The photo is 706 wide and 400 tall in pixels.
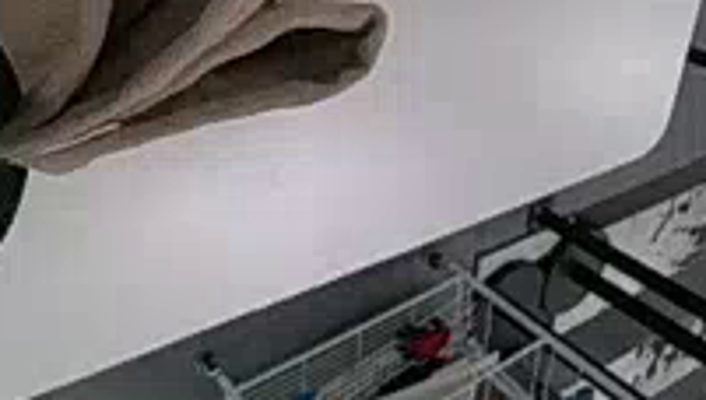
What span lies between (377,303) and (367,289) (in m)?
0.073

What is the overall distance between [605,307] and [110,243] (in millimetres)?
2527

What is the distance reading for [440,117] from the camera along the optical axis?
1.897 ft

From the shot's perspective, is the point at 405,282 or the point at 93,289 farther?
the point at 405,282

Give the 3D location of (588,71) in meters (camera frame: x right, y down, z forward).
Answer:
(0.199, -0.111, 0.666)

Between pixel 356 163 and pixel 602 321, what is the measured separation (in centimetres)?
244.0

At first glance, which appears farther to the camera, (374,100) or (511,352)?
(511,352)

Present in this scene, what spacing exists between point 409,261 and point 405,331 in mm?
173

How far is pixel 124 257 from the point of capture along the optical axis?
1.514 feet

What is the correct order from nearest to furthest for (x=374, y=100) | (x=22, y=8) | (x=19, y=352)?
1. (x=22, y=8)
2. (x=19, y=352)
3. (x=374, y=100)

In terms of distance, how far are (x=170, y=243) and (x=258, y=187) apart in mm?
68

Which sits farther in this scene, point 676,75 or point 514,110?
point 676,75

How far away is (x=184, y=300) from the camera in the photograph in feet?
1.661

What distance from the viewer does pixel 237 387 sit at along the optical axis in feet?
5.385

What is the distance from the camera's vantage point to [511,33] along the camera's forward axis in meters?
0.583

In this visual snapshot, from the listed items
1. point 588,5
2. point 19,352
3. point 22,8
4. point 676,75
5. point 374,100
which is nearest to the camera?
point 22,8

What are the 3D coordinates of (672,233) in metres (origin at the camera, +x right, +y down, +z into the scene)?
(1.124, 0.112, 2.834)

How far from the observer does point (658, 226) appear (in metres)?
2.746

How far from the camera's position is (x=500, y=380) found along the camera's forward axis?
2.069 metres

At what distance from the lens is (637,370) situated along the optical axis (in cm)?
317.6

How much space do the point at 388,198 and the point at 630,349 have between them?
8.928ft

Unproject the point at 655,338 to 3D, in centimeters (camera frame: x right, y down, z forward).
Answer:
(116.3, 53.2, 313.2)

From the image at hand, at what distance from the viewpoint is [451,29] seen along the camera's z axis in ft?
1.781
